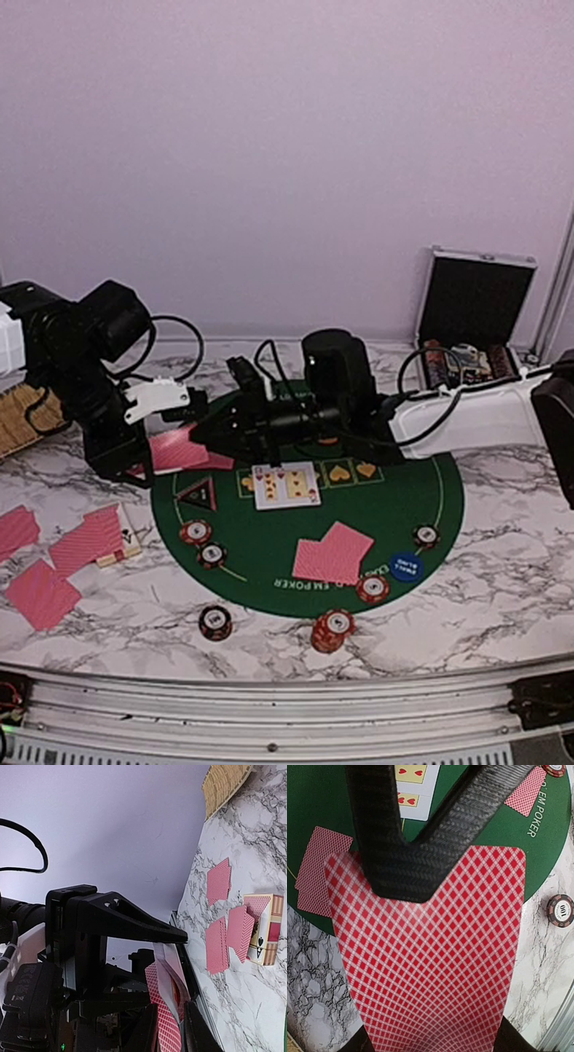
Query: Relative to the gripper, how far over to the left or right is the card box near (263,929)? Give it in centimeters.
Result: 11.8 cm right
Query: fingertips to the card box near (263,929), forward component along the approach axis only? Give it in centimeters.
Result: ~13.9 cm
